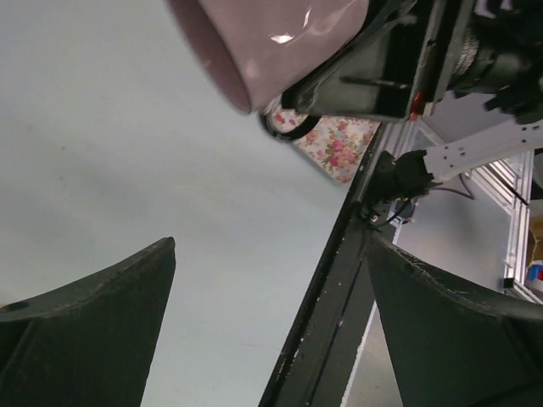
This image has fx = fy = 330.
[request] Let me know how far beyond point (263,57) point (270,380) sits along the viewing direction. (Unit: inches)
[reply] 14.1 inches
[request] how far between point (77,153) and point (276,199)
(Unit: inches)
[reply] 13.0 inches
[request] Depth estimate for point (276,199), please. (Unit: inches)
[reply] 24.4 inches
[request] Tell me which of point (77,153) and point (361,337) is more distant from the lens.
[reply] point (361,337)
[request] Let me know the depth of point (103,353). (Unit: inches)
[reply] 3.5 inches
[request] What depth would a depth sensor at the camera report for point (271,381) in inches?
[reply] 20.7 inches
[request] Not the pixel distance, the real one: how far is point (263,57) from point (103,353) in inches?
[reply] 5.8 inches
[request] how far apart point (361,337) and point (271,381)
(Unit: inches)
[reply] 7.8 inches
